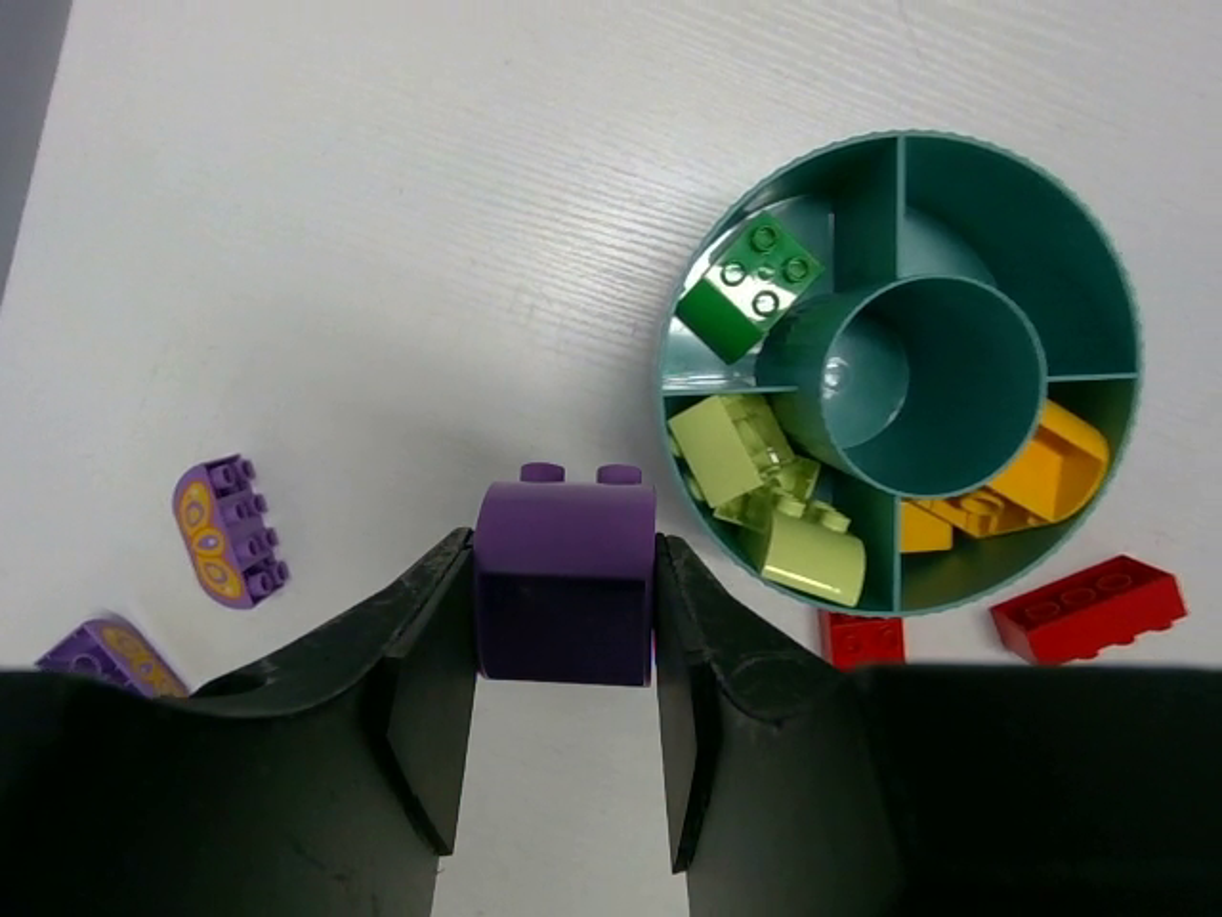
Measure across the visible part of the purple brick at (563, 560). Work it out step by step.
Real span ≈ 3.7 cm
Edge pixels: (559, 680), (566, 483)
Span in the image = √((566 − 559)² + (680 − 483)²) = 197 px
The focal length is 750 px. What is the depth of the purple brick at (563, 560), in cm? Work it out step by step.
Distance = focal length × real span / span in the image = 750 × 3.7 / 197 = 14.1 cm
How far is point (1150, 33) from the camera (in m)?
0.30
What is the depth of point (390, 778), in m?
0.08
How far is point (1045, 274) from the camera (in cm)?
25.6
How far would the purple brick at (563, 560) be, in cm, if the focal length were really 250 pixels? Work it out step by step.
Distance = focal length × real span / span in the image = 250 × 3.7 / 197 = 4.7 cm
